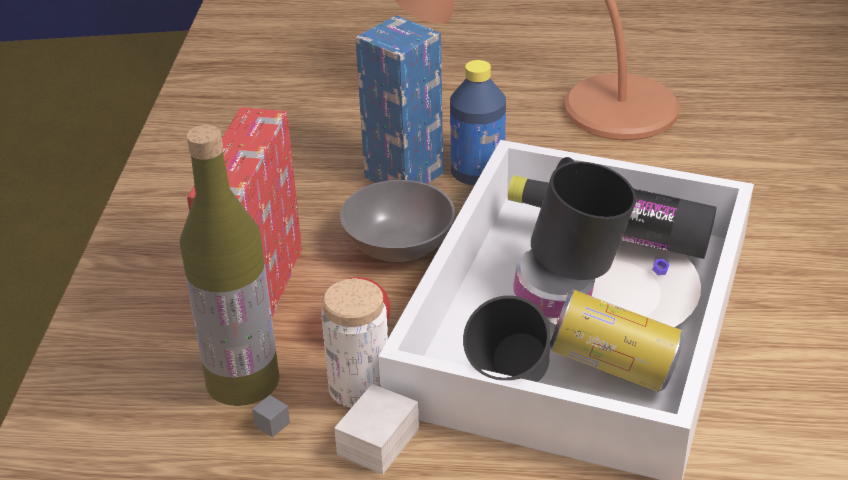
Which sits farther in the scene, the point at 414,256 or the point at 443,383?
the point at 414,256

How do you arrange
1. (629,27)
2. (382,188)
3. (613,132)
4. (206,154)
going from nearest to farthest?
(206,154), (382,188), (613,132), (629,27)

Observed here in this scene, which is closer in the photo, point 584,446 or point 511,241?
point 584,446

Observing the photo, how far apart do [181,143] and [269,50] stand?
264 millimetres

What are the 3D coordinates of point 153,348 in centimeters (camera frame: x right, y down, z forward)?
(-28.9, 11.6, 131.8)

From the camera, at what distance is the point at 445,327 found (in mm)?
1329

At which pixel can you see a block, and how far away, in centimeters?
(377, 428), 116.7 centimeters

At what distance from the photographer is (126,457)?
1.196 m

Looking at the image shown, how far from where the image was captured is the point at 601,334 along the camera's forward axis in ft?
3.966

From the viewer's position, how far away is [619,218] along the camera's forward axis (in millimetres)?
1254

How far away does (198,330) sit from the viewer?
3.953 feet

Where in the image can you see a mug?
[576,232]

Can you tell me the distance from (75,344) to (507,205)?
1.740ft

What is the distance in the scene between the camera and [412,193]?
1.474m

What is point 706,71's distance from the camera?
5.741 ft

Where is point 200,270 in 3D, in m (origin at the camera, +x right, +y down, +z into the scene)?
(-0.207, 0.028, 1.144)

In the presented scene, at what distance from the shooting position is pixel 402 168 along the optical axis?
1498 millimetres

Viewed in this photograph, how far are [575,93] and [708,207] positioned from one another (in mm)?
372

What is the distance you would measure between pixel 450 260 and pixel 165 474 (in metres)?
0.370
